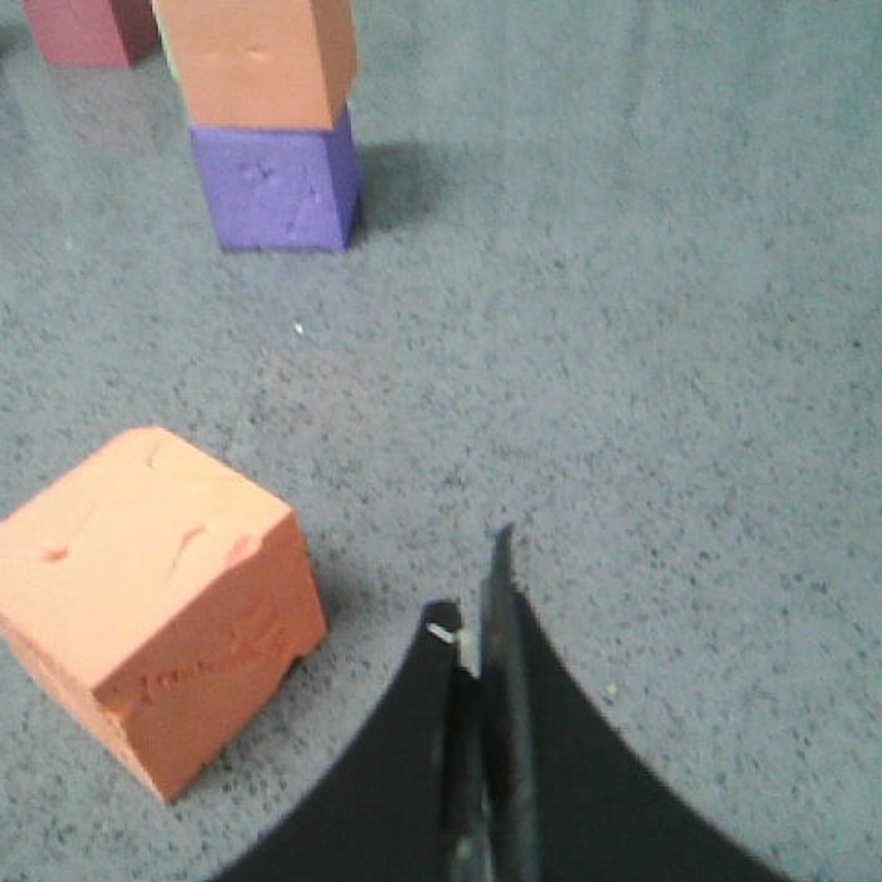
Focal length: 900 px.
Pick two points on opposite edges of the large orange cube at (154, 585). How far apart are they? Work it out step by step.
Actual span ≈ 8.4 cm
Opposite edges: (52, 483), (268, 699)
Span in the image = √((268 - 52)² + (699 - 483)²) = 305 px
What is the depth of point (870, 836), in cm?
22.7
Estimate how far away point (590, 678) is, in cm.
26.1
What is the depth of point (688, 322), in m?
0.373
